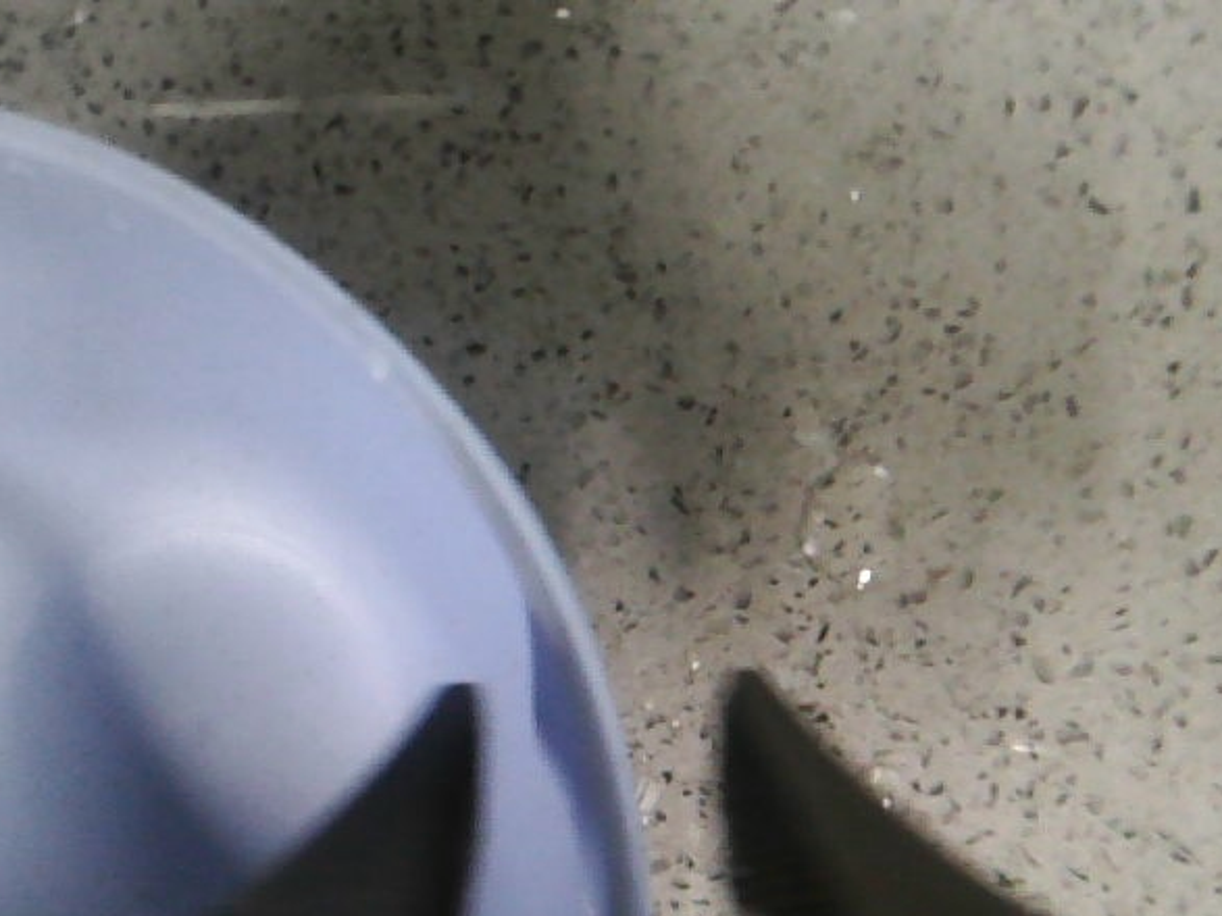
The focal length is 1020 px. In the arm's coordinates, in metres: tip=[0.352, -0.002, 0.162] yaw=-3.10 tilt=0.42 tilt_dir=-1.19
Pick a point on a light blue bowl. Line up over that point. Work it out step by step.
Light blue bowl: pixel (227, 536)
Spot straight below the gripper: (649, 693)
Error right in the picture ~ -0.059 m
Error up in the picture ~ 0.026 m
Picture right, in the arm's axes = (cos(yaw), sin(yaw)) = (cos(-3.10), sin(-3.10)) = (-0.999, -0.042)
Picture up, in the arm's axes = (-sin(yaw), cos(yaw)) = (0.042, -0.999)
Move = error right * picture right + error up * picture up = -0.059 * (-0.999, -0.042) + 0.026 * (0.042, -0.999) = (0.060, -0.023) m
Goal = tip + move = (0.352, -0.002) + (0.060, -0.023) = (0.412, -0.025) m
Distance to move = sqrt(0.060**2 + (-0.023)**2) = 0.064 m
Lined up before the move (within 0.02 m)? 0.064 >= 0.02, so no
